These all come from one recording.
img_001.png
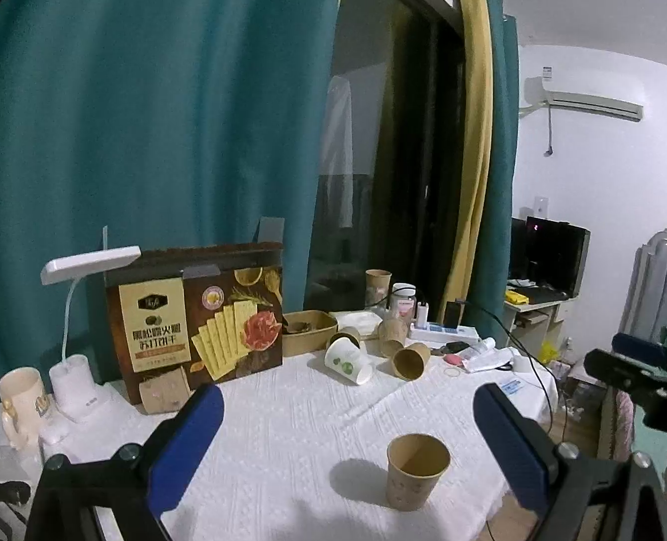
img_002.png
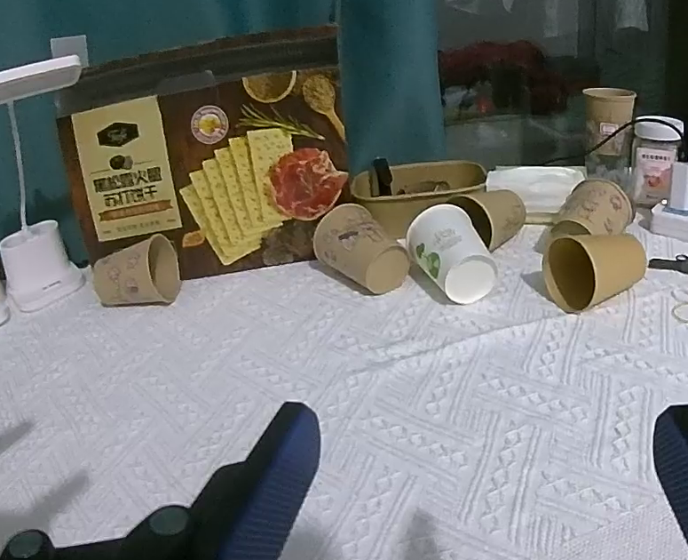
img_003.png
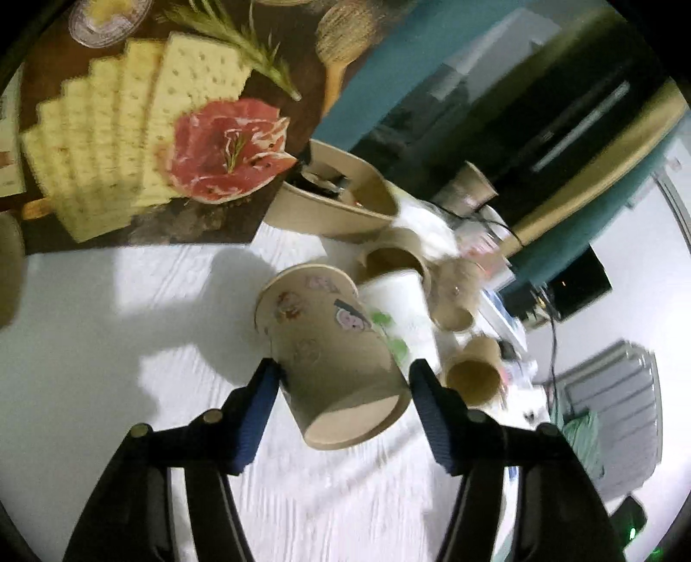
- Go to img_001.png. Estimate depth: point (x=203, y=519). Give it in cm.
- 24.1 centimeters
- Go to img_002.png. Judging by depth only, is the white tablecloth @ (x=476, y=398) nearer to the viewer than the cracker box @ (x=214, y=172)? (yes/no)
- Yes
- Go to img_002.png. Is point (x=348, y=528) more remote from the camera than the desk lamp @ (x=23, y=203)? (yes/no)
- No
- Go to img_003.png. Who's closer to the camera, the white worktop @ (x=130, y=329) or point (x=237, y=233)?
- The white worktop @ (x=130, y=329)
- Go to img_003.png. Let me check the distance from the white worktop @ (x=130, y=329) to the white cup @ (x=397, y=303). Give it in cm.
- 20.0 centimeters
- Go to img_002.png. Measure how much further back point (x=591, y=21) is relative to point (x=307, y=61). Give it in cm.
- 71.0 centimeters
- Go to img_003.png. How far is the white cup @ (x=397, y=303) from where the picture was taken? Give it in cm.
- 20.8 centimeters
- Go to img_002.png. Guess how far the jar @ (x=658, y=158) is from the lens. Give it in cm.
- 59.7 centimeters
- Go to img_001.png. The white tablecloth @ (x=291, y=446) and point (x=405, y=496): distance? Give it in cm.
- 19.1 centimeters
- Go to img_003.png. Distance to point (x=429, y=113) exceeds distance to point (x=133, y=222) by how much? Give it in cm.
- 75.2 centimeters
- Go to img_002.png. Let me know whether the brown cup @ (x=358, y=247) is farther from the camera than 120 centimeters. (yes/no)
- No
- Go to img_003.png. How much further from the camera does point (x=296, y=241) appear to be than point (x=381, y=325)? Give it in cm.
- 5.4 centimeters
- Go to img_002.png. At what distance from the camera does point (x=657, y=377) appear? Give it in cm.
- 36.7 centimeters
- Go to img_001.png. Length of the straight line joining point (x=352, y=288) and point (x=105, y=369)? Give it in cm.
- 129.3 centimeters
